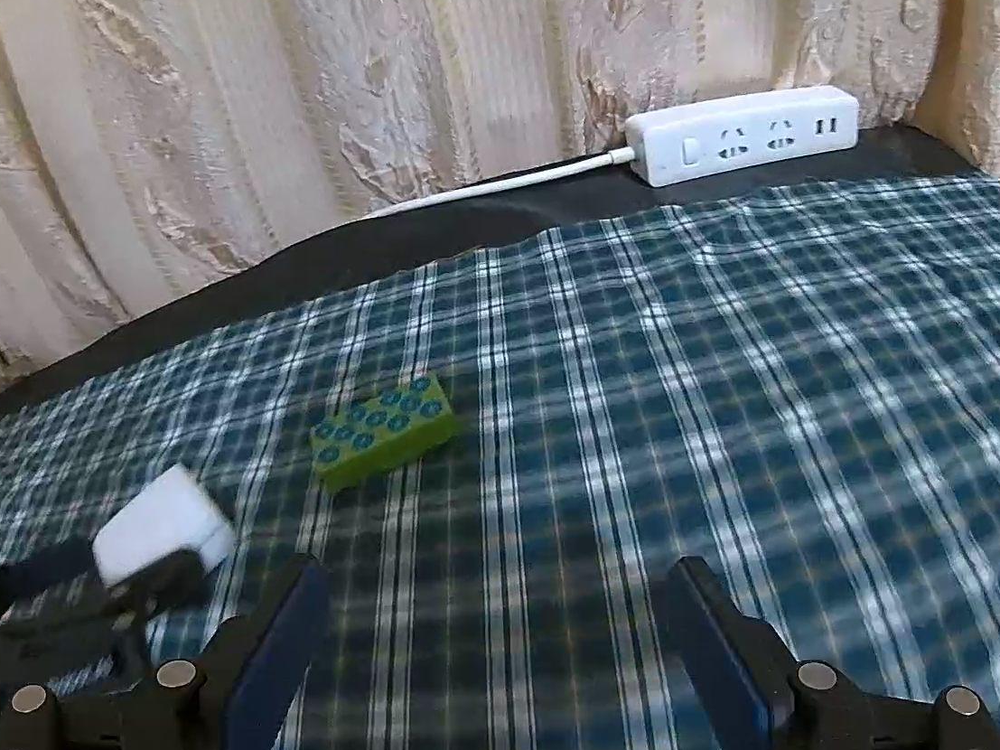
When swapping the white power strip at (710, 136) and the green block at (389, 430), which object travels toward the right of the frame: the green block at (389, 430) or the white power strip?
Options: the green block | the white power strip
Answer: the green block
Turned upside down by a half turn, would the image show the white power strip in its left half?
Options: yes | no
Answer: yes
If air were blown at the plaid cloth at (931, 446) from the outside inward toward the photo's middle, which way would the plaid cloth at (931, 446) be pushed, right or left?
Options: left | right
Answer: left
